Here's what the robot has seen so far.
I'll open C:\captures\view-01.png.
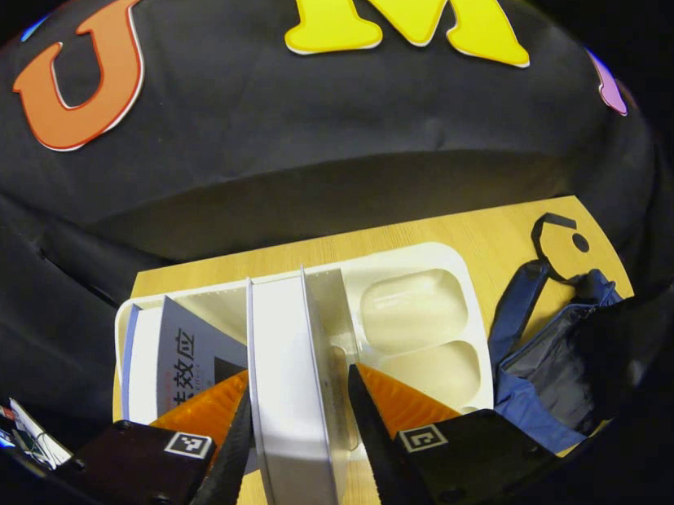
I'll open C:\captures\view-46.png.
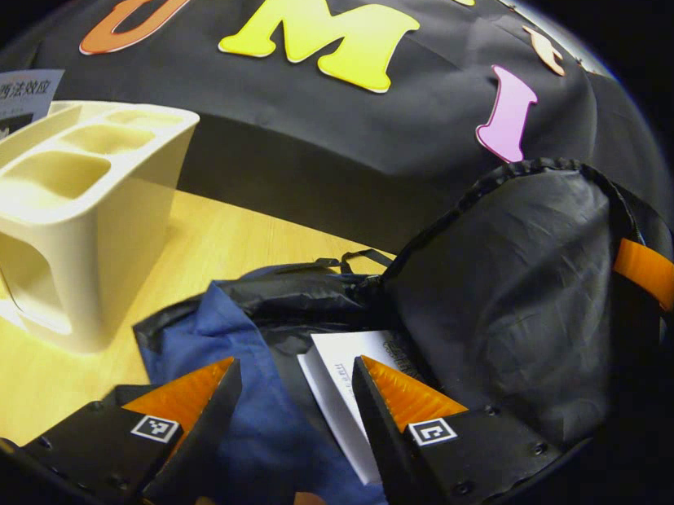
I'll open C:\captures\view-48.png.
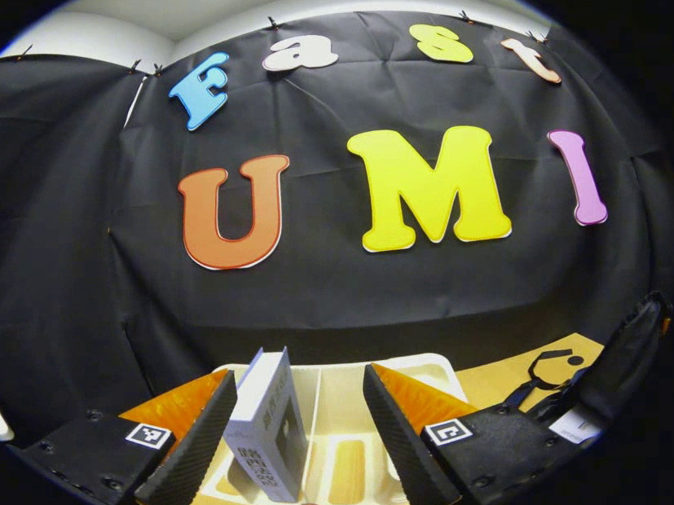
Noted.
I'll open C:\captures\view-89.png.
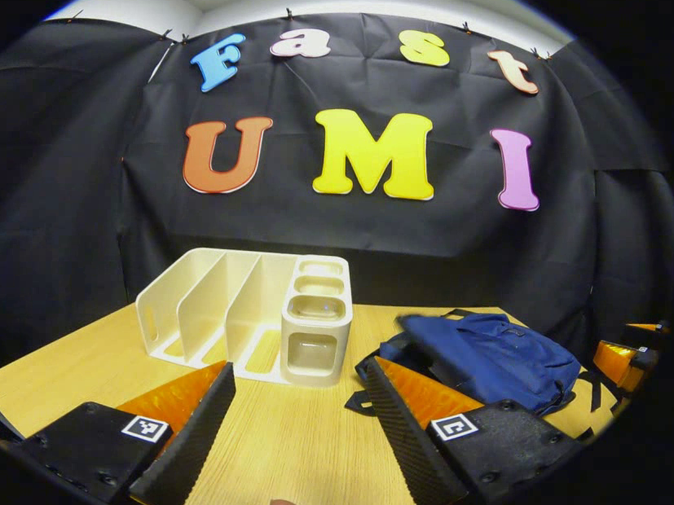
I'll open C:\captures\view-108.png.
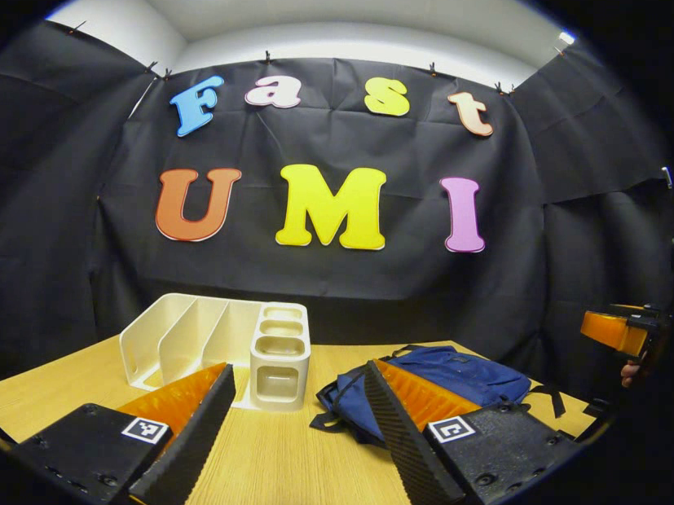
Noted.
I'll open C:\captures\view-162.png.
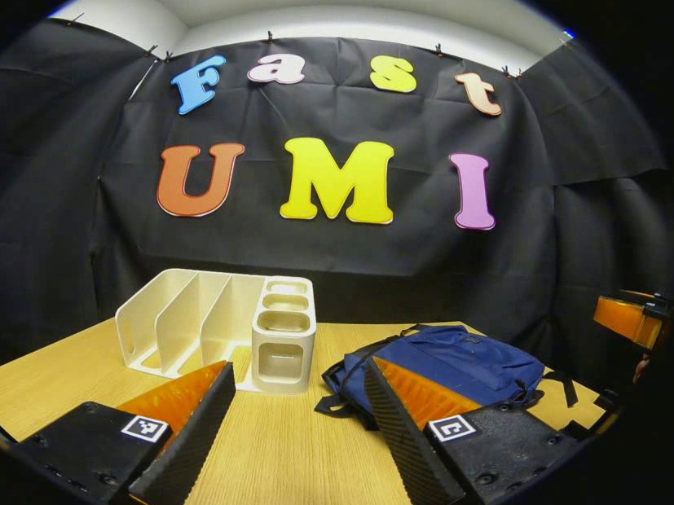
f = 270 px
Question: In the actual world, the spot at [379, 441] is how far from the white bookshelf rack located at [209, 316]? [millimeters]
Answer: 334

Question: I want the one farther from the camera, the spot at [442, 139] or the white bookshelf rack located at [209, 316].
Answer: spot at [442, 139]

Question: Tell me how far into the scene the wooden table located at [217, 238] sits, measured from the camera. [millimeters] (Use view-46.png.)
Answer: 352

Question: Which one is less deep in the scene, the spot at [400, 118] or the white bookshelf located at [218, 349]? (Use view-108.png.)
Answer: white bookshelf located at [218, 349]

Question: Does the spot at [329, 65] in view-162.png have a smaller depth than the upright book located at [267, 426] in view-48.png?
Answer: No.

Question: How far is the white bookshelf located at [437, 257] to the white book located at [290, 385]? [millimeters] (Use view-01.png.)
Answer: 154

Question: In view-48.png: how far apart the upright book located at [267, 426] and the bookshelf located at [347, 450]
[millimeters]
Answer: 229

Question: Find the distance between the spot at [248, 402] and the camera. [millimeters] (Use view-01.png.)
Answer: 99

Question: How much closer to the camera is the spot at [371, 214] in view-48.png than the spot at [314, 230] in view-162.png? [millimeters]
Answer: 211

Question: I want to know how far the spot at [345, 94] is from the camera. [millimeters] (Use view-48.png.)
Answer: 515

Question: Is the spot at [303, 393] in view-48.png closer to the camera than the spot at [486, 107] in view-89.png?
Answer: Yes.

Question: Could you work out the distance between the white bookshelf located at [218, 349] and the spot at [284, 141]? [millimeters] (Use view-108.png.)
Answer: 727

